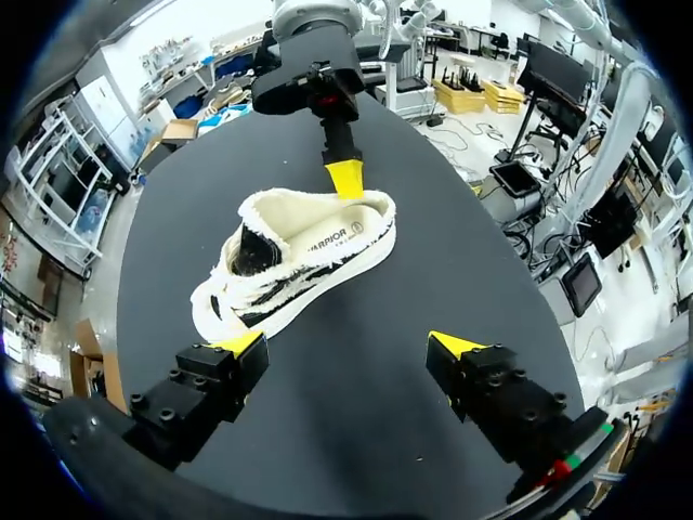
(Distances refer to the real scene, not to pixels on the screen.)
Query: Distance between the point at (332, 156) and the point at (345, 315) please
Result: 15.9 centimetres
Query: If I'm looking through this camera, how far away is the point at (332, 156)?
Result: 17.7 centimetres
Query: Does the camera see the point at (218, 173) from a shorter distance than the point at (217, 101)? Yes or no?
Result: Yes
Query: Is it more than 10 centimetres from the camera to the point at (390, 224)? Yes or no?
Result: Yes
